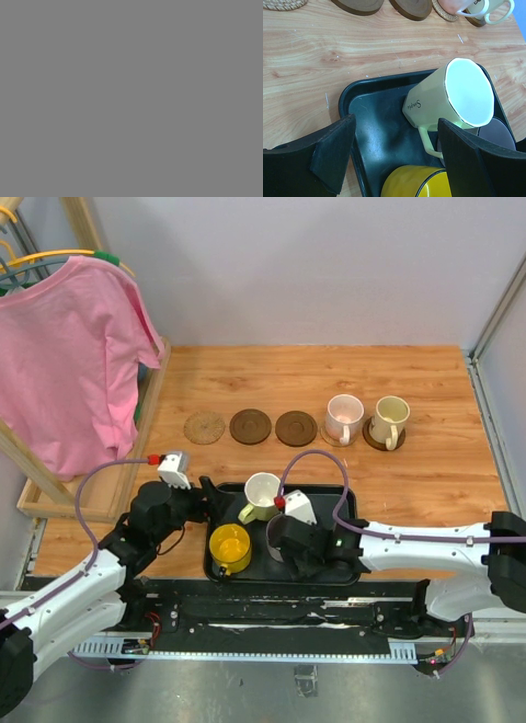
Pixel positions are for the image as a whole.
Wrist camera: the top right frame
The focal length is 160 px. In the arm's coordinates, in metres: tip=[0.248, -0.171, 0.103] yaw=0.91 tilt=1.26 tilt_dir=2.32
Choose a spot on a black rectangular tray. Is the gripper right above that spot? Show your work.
Black rectangular tray: at (345, 99)
Going straight down, the gripper lands at: (367, 132)
Gap right in the picture: about -0.037 m
Gap up in the picture: about 0.037 m
Picture right, in the arm's axes = (cos(yaw), sin(yaw)) = (cos(0.91), sin(0.91)) = (0.614, 0.790)
Picture up, in the arm's axes = (-sin(yaw), cos(yaw)) = (-0.790, 0.614)
Move = gap right * picture right + gap up * picture up = -0.037 * (0.614, 0.790) + 0.037 * (-0.790, 0.614) = (-0.052, -0.007) m
Target = tip + move = (0.248, -0.171) + (-0.052, -0.007) = (0.196, -0.178) m
Distance to move = sqrt((-0.052)^2 + (-0.007)^2) = 0.052 m
Lined up (within 0.02 m)? 0.052 >= 0.02, so no
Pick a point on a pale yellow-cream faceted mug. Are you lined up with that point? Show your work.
Pale yellow-cream faceted mug: at (435, 103)
Going straight down, the gripper lands at: (367, 132)
Gap right in the picture: about 0.049 m
Gap up in the picture: about 0.025 m
Picture right, in the arm's axes = (cos(yaw), sin(yaw)) = (cos(0.91), sin(0.91)) = (0.614, 0.790)
Picture up, in the arm's axes = (-sin(yaw), cos(yaw)) = (-0.790, 0.614)
Move = gap right * picture right + gap up * picture up = 0.049 * (0.614, 0.790) + 0.025 * (-0.790, 0.614) = (0.010, 0.054) m
Target = tip + move = (0.248, -0.171) + (0.010, 0.054) = (0.258, -0.117) m
Distance to move = sqrt(0.010^2 + 0.054^2) = 0.055 m
Lined up (within 0.02 m)? 0.055 >= 0.02, so no
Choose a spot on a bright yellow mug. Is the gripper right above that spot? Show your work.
Bright yellow mug: at (415, 182)
Going straight down, the gripper lands at: (367, 132)
Gap right in the picture: about 0.036 m
Gap up in the picture: about -0.057 m
Picture right, in the arm's axes = (cos(yaw), sin(yaw)) = (cos(0.91), sin(0.91)) = (0.614, 0.790)
Picture up, in the arm's axes = (-sin(yaw), cos(yaw)) = (-0.790, 0.614)
Move = gap right * picture right + gap up * picture up = 0.036 * (0.614, 0.790) + (-0.057) * (-0.790, 0.614) = (0.067, -0.007) m
Target = tip + move = (0.248, -0.171) + (0.067, -0.007) = (0.315, -0.178) m
Distance to move = sqrt(0.067^2 + (-0.007)^2) = 0.067 m
Lined up (within 0.02 m)? 0.067 >= 0.02, so no
